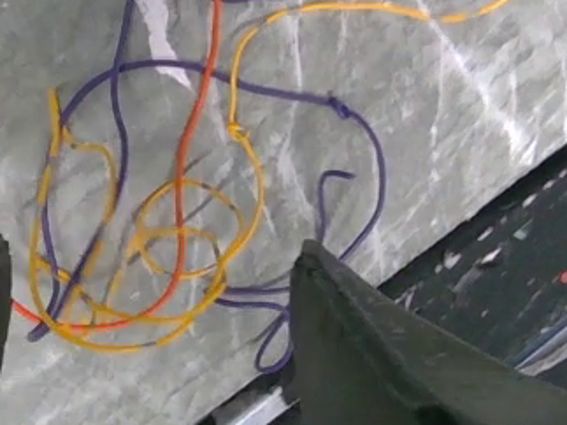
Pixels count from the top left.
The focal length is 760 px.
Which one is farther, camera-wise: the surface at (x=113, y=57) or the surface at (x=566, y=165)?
the surface at (x=566, y=165)
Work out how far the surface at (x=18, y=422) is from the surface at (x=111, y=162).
~8.8cm
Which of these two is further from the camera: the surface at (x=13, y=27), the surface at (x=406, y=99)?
the surface at (x=406, y=99)
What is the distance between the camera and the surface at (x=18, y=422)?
~23.3cm
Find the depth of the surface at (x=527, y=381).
~8.8cm
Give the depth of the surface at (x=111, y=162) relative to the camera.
~22.0cm
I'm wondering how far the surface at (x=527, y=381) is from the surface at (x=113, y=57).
~15.7cm
